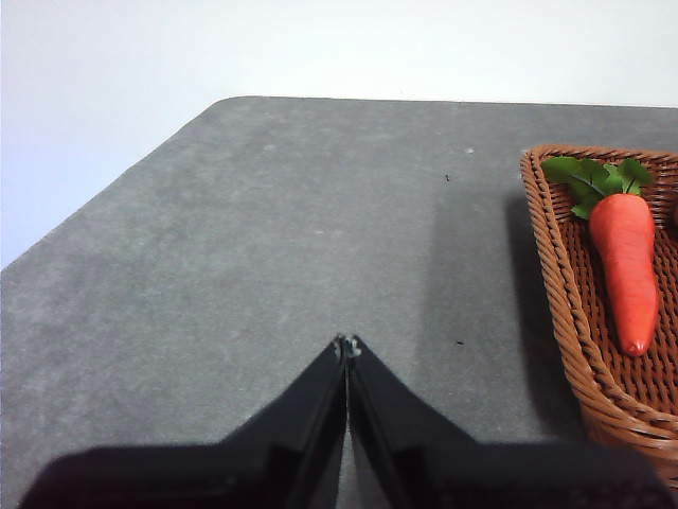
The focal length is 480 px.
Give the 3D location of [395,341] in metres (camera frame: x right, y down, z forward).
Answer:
(0.030, 0.054, 0.301)

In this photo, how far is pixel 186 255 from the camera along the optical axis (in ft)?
1.258

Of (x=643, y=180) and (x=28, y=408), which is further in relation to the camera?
(x=643, y=180)

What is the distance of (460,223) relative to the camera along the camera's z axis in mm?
423

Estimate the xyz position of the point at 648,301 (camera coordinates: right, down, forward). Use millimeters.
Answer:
(177, 27, 284)

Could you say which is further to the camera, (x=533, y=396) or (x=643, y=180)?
(x=643, y=180)

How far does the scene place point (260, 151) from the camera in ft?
1.876

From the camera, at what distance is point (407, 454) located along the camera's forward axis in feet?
0.211

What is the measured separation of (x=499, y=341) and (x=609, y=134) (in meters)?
0.438

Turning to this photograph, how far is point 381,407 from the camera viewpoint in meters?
0.090

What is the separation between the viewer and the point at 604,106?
0.694m

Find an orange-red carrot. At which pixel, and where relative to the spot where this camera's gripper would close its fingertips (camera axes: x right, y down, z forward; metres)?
[625,266], offset (0.175, -0.020, 0.172)

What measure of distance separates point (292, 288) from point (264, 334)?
4.9 centimetres

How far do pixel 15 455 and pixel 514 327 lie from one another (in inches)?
11.26

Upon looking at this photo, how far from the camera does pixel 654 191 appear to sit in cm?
39.7

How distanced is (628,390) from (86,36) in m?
0.849

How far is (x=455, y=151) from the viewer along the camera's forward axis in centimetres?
56.6

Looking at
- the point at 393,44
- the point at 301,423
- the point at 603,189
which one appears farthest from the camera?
the point at 393,44
